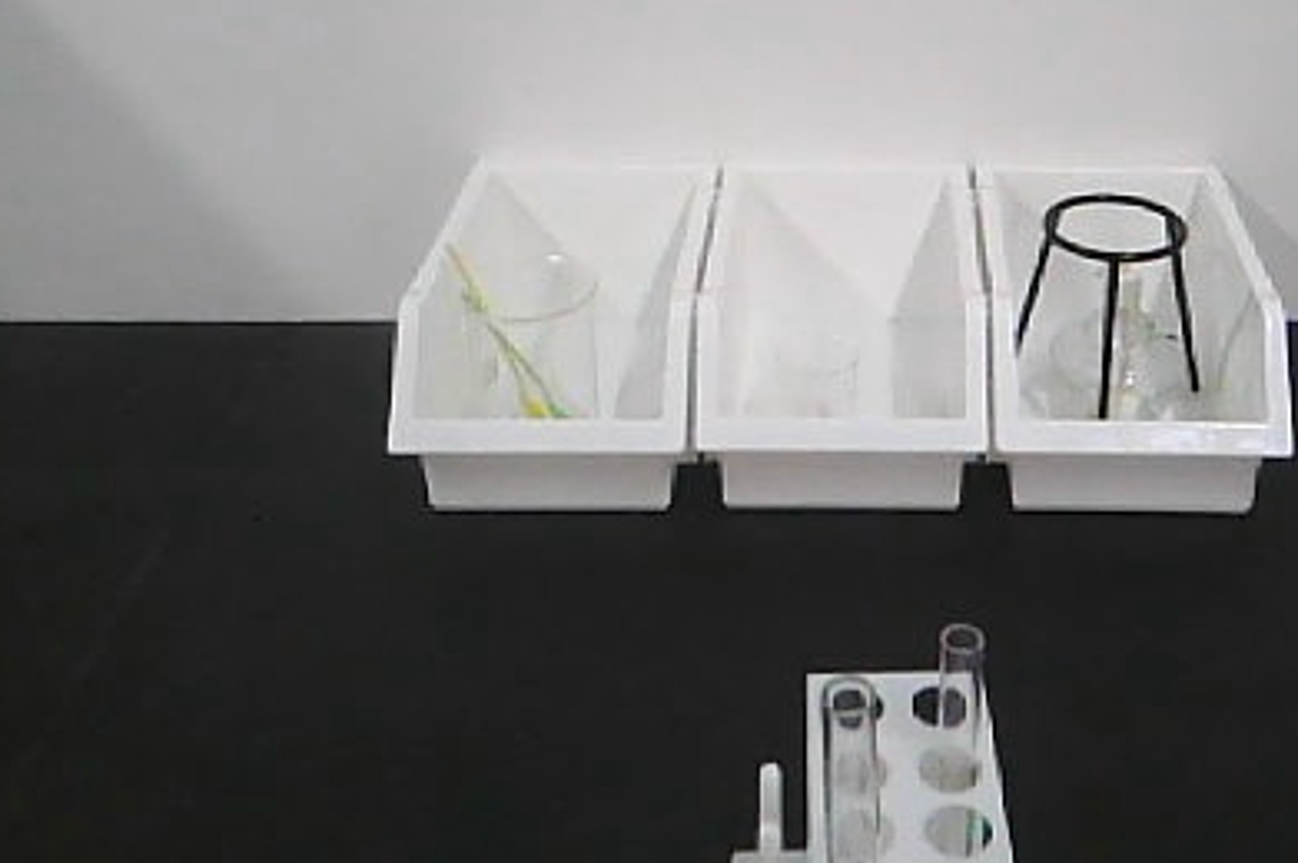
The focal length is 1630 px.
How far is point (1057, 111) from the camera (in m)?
1.03
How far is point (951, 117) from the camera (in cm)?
103.4
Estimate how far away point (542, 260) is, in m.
1.05
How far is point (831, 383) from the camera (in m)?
0.99
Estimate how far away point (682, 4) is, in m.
1.00
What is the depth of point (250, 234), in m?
1.07
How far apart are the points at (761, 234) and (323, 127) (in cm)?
28.6
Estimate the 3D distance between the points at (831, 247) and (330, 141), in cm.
32.7
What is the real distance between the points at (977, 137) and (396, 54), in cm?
36.6
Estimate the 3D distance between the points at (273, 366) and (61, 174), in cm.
19.2
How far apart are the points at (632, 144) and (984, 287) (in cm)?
27.5
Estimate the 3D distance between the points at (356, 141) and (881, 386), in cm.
36.9
